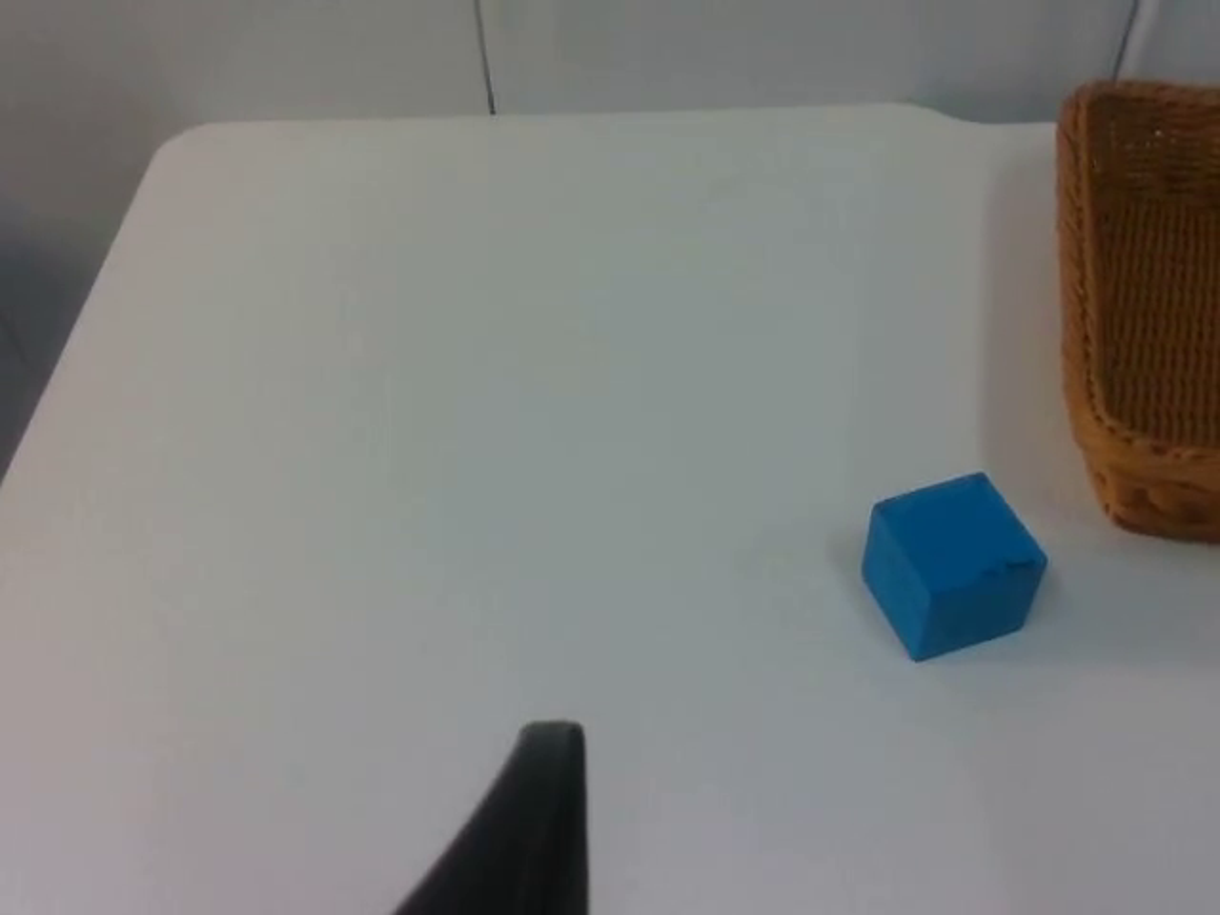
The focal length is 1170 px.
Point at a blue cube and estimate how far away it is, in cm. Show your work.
Position in the image: (955, 567)
Edges: (869, 590), (1033, 539)
Size in pixels = √((1033 − 869)² + (590 − 539)²) = 172 px
Real size ≈ 7.1 cm
Depth = focal length × real size ÷ size in pixels = 1170 × 7.1 ÷ 172 = 48.3 cm
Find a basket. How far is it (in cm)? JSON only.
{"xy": [1137, 142], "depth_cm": 64.7}
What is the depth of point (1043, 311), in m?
0.62
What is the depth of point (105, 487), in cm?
55.5
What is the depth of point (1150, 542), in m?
0.52
